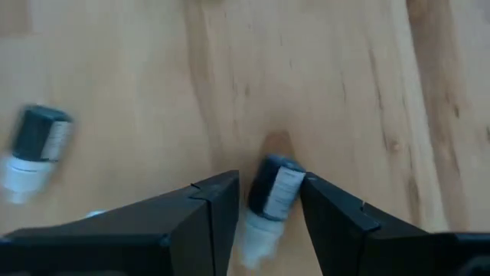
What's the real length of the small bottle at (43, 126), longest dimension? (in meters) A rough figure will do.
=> The estimate for the length of the small bottle at (43, 126) is 0.05 m.
